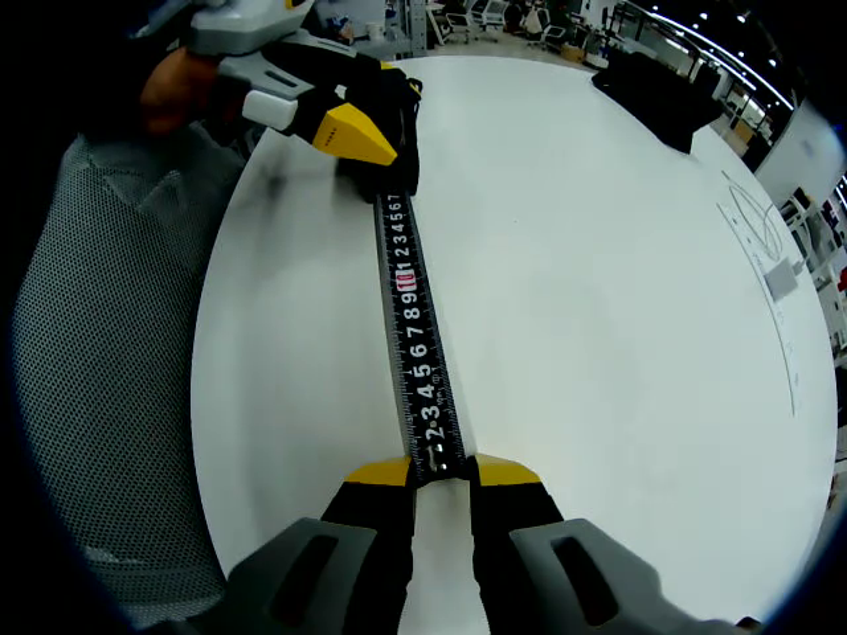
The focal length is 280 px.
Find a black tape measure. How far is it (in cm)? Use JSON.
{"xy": [421, 380], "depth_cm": 12.9}
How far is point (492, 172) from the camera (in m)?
0.195
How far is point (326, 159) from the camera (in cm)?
21.3
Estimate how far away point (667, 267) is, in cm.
16.3
